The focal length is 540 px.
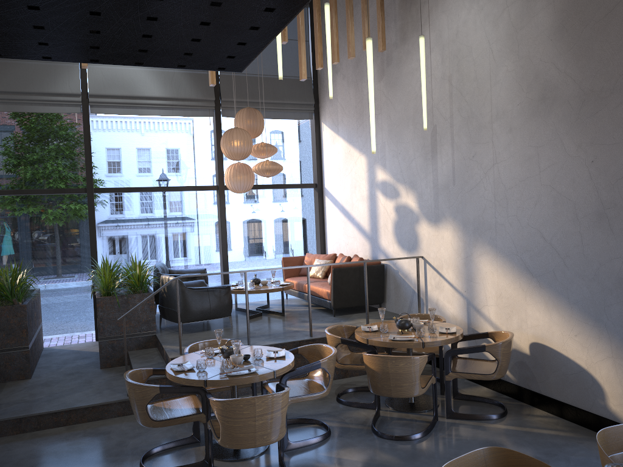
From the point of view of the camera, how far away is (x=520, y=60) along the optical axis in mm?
5245

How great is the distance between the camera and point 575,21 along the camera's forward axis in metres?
4.63

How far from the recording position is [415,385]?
15.1 ft

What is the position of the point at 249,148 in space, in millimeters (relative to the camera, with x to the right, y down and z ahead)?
(-899, -1232, 7774)

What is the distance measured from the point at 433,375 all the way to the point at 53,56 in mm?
4579

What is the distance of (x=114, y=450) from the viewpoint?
473cm

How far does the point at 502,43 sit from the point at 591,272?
245cm

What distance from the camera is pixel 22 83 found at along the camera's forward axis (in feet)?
26.2

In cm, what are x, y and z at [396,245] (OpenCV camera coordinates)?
(119, 18, 758)

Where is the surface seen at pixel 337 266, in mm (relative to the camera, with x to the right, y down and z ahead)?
(362, 464, 7543)

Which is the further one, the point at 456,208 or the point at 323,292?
the point at 323,292

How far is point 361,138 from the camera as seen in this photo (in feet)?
27.4

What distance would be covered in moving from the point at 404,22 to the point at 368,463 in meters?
5.44

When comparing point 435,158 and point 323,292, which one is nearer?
point 435,158

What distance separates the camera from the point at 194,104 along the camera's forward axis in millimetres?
8942

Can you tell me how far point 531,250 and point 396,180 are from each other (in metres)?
2.60

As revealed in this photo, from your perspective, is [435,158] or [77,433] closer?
[77,433]

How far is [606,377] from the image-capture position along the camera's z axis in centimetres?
454

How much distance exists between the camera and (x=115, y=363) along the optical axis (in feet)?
22.4

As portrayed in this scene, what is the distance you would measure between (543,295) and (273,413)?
291 cm

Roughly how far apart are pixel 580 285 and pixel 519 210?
3.18 feet

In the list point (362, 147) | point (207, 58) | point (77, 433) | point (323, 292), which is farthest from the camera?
point (362, 147)

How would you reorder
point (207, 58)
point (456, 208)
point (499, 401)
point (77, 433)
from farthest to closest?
point (456, 208) > point (499, 401) > point (77, 433) > point (207, 58)
